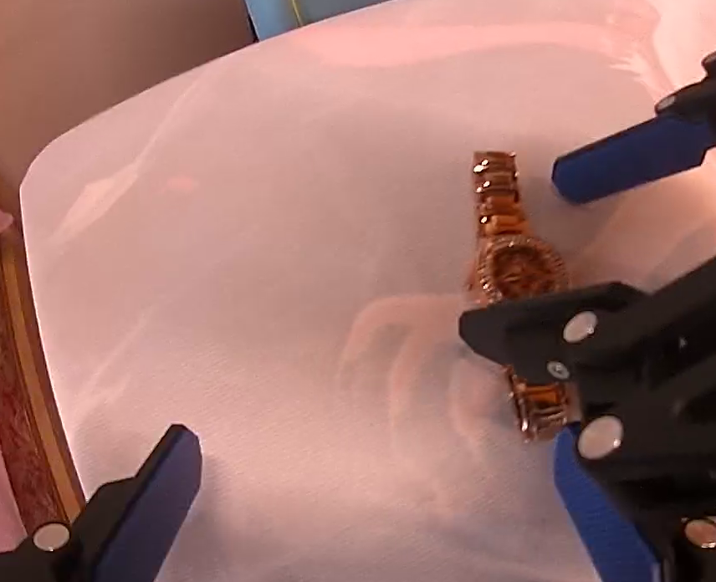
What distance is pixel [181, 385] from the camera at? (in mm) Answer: 142 mm.
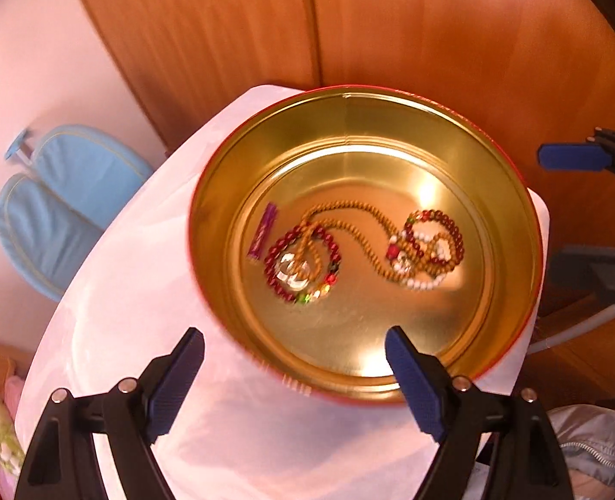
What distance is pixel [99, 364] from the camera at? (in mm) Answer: 205 mm.
